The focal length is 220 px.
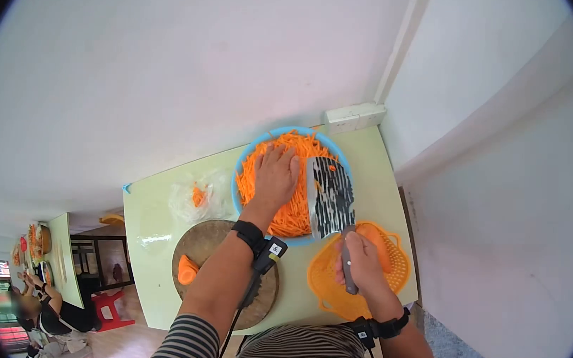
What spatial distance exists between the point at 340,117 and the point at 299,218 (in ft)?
0.926

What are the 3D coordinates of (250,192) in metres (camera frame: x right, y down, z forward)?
(-0.084, 0.030, 0.501)

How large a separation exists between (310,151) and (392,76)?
26.2 cm

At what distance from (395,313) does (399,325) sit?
0.091ft

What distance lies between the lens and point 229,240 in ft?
1.148

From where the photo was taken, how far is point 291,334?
35.0cm

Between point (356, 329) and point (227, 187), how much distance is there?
1.578 feet

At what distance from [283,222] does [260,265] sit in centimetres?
14.2

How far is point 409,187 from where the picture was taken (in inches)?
39.37

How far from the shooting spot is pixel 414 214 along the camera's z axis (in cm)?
98.7

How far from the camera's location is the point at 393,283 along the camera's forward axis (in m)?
0.465

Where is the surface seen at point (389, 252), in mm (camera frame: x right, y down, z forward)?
(264, 187, 493)

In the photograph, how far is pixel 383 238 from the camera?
482 millimetres

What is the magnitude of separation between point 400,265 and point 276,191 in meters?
0.373

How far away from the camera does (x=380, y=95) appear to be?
48.0cm

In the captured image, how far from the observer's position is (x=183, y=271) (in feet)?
1.804

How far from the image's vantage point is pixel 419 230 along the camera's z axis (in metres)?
0.934

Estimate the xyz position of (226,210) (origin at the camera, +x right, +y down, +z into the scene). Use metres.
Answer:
(-0.168, 0.088, 0.595)
